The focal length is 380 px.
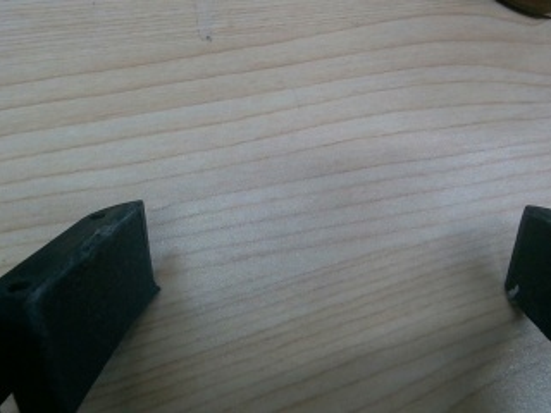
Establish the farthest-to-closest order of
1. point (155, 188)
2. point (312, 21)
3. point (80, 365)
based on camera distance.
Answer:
point (312, 21)
point (155, 188)
point (80, 365)

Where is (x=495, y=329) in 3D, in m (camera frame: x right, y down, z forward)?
(0.055, 0.031, 0.091)

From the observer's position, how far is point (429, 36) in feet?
0.441

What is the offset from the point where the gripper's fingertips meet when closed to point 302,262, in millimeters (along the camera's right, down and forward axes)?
(-8, 8, -12)

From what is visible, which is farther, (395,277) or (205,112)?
(205,112)

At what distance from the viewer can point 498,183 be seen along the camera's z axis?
0.108 meters

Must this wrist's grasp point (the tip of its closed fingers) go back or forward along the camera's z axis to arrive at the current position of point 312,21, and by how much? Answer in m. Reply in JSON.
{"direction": "forward", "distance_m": 0.027}

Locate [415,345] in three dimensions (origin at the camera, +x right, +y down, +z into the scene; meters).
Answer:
(0.035, 0.034, 0.090)

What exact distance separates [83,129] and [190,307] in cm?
6.8

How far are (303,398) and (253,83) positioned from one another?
0.097 metres

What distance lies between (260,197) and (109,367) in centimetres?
5.8

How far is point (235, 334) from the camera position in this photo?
3.69 inches

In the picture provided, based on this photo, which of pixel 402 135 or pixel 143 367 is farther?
pixel 402 135

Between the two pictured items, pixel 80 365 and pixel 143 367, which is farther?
pixel 143 367

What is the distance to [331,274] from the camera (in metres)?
0.099

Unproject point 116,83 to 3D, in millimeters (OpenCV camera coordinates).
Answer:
(-54, -42, 129)

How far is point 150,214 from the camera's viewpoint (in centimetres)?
10.9

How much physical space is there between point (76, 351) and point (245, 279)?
44 mm

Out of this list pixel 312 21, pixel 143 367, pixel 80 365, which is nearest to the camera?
pixel 80 365

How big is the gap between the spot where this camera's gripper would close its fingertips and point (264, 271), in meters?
0.024

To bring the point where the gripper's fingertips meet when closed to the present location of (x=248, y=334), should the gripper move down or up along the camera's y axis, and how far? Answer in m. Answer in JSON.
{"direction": "down", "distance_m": 0.024}

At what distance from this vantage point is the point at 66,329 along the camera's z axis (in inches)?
2.38

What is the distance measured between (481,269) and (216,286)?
71 millimetres

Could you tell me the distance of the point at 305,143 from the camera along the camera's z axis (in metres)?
0.117

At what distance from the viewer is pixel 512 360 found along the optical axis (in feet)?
0.288

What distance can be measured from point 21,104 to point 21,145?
17 millimetres

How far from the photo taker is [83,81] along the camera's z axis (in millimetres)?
130
